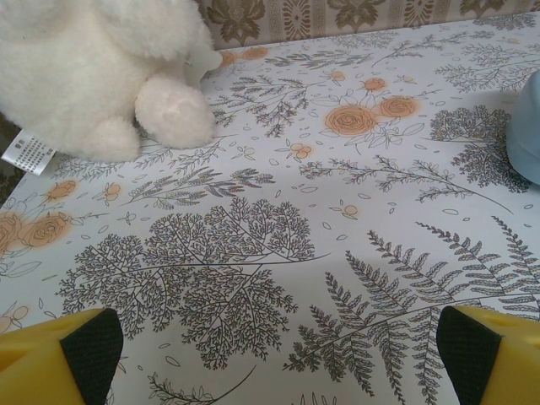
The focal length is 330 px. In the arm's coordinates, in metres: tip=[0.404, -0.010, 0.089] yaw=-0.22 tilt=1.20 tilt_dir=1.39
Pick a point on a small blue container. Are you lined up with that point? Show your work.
Small blue container: at (524, 126)
Going straight down, the gripper lands at: (298, 389)
Gap right in the picture ~ 0.141 m
Gap up in the picture ~ 0.121 m
Picture right, in the arm's axes = (cos(yaw), sin(yaw)) = (cos(-0.22), sin(-0.22)) = (0.976, -0.218)
Picture up, in the arm's axes = (-sin(yaw), cos(yaw)) = (0.218, 0.976)
Move = gap right * picture right + gap up * picture up = 0.141 * (0.976, -0.218) + 0.121 * (0.218, 0.976) = (0.164, 0.087) m
New position = tip + move = (0.404, -0.010) + (0.164, 0.087) = (0.568, 0.077) m
Length of the move = sqrt(0.164**2 + 0.087**2) = 0.186 m
Lined up (within 0.02 m)? 0.186 >= 0.02, so no
